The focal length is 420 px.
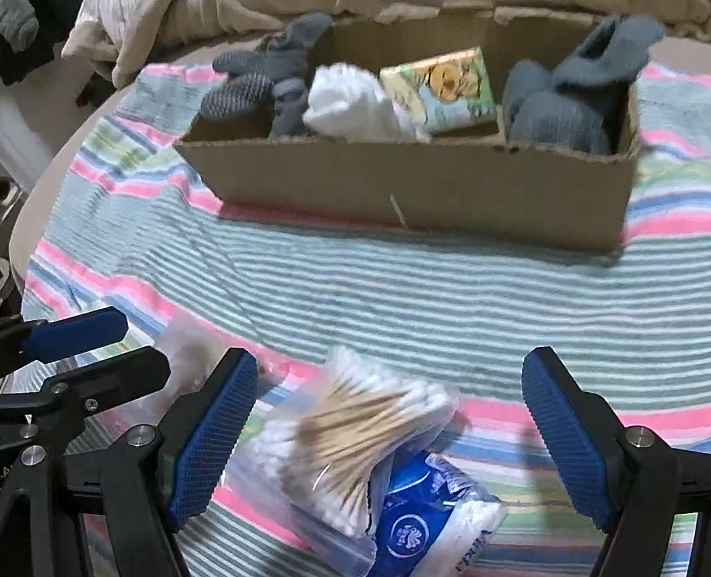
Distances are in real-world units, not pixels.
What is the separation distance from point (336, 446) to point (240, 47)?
0.573 meters

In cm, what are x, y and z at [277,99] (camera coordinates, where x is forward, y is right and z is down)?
(25.0, -5.4, -12.3)

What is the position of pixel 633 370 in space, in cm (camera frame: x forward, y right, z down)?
(14.6, 11.7, 3.9)

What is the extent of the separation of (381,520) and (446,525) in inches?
1.00

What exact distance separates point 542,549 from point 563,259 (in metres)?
0.129

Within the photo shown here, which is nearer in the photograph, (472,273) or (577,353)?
(577,353)

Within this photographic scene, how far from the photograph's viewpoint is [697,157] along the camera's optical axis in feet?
0.583

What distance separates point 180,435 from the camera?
0.266 ft

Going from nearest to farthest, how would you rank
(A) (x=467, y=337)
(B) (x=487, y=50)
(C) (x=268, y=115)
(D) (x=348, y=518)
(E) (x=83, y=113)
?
(D) (x=348, y=518)
(A) (x=467, y=337)
(B) (x=487, y=50)
(C) (x=268, y=115)
(E) (x=83, y=113)

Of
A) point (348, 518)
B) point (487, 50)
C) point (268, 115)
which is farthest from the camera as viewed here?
point (268, 115)

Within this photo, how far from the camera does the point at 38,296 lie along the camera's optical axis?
1.052 feet

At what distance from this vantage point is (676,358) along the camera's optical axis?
0.137 meters

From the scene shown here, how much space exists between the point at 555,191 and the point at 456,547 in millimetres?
144

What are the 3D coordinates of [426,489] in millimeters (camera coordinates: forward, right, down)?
(151, 26, 81)

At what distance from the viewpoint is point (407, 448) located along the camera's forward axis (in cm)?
16.1

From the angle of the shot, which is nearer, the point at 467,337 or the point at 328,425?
the point at 328,425

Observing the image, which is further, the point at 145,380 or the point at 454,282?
the point at 454,282

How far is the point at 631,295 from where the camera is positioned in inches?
6.23

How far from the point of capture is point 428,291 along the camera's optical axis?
0.642ft

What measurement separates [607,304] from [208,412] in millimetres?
164

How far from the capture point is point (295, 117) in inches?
9.71

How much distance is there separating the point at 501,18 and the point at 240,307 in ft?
0.756

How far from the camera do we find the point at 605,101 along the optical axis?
0.505 feet
